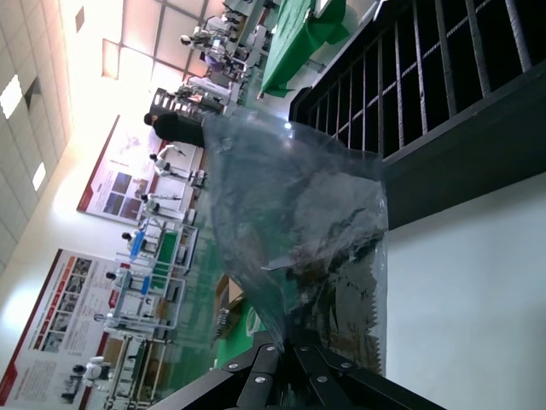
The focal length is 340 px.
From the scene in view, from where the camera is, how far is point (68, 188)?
24.543 feet

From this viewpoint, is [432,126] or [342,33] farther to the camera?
[342,33]

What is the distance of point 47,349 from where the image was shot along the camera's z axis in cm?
640.7

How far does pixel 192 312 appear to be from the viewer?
5.472m

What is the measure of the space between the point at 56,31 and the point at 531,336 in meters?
7.817

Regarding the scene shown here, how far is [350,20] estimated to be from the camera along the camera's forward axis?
1.677 meters

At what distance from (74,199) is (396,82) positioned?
8.338 meters

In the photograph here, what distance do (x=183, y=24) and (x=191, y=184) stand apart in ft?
12.235

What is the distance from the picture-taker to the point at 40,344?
638.4cm

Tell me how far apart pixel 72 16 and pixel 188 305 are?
6010 millimetres

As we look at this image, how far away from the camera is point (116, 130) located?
8.357 metres

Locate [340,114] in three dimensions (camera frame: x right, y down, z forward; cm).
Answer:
(13.3, -16.8, 63.6)

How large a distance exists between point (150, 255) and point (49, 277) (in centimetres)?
212.7

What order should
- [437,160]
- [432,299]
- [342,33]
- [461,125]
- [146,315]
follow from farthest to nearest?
[146,315], [342,33], [432,299], [437,160], [461,125]

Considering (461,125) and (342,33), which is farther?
(342,33)

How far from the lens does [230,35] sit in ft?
15.273

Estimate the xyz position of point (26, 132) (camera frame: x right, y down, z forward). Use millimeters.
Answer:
(-4340, -1250, 5871)

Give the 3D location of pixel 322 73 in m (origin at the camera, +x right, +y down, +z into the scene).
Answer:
(0.112, -0.278, 0.717)

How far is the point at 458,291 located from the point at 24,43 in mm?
6823

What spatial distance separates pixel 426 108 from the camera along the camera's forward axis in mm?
416

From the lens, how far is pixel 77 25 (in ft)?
22.152

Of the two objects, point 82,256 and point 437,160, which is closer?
point 437,160

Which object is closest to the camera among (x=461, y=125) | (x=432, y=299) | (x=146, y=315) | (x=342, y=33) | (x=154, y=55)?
(x=461, y=125)
